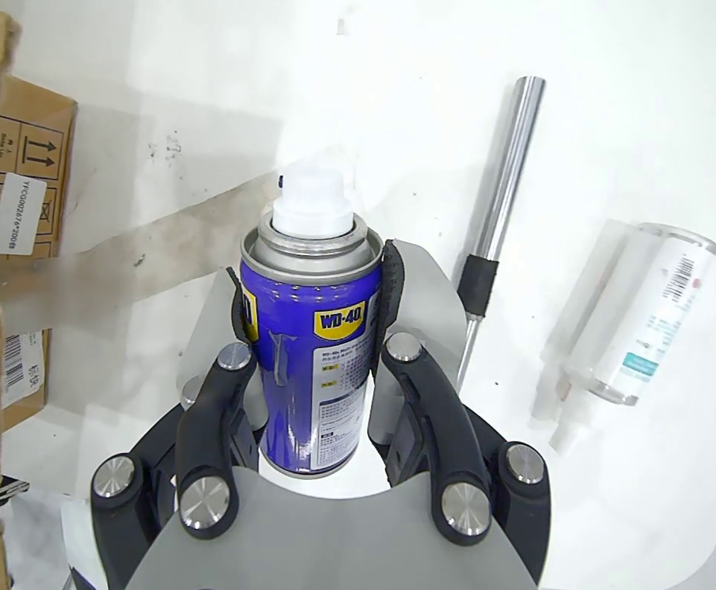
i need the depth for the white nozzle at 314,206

Around 8.2 centimetres.

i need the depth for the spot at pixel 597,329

Around 20.3 centimetres.

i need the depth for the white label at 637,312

Around 18.3 centimetres.

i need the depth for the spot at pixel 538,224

Around 21.3 centimetres.

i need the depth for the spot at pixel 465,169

Around 21.1 centimetres.

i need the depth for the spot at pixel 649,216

Around 20.6 centimetres.

